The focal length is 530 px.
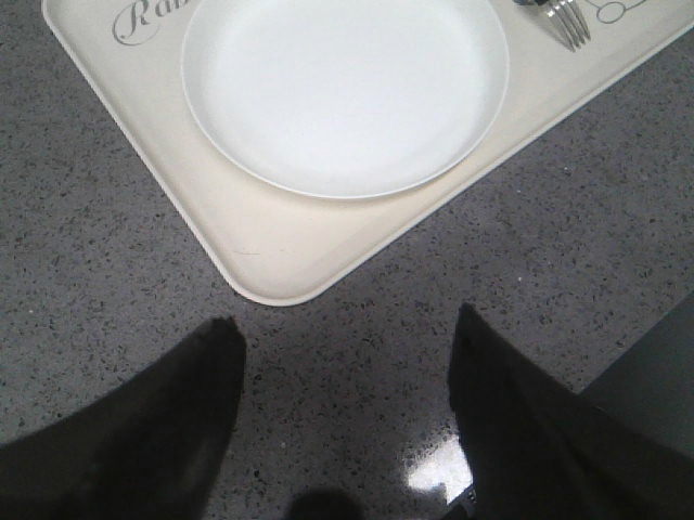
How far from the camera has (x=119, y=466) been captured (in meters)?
0.071

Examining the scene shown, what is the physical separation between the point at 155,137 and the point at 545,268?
8.89 inches

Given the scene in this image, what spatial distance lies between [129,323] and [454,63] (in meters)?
0.234

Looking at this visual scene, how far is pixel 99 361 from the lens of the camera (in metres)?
0.259

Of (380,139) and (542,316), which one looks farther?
(380,139)

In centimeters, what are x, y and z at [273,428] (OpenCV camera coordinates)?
(-3.4, 8.9, 24.6)

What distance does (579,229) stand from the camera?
28.5cm

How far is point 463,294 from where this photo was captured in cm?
27.1

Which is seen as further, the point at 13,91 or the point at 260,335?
the point at 13,91

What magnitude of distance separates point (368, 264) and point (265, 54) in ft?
0.483

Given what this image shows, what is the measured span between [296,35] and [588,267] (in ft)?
0.711

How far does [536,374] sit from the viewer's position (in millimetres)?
92

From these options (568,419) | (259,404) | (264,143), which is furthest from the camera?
(264,143)

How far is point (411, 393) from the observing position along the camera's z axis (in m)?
0.252

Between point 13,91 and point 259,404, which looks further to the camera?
point 13,91

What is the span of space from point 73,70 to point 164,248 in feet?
0.442

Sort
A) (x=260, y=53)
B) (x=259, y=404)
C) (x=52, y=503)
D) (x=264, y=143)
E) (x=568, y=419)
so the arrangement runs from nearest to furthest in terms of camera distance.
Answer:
(x=52, y=503)
(x=568, y=419)
(x=259, y=404)
(x=264, y=143)
(x=260, y=53)

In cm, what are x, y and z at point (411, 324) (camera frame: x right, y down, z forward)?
(3.2, 4.4, 26.5)

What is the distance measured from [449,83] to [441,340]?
0.153m

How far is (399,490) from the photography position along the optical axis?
0.776 ft

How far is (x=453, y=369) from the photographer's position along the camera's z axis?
0.391 ft

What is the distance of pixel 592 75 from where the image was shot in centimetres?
32.1

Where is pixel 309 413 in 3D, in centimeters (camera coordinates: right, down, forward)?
(-1.8, 8.3, 24.9)
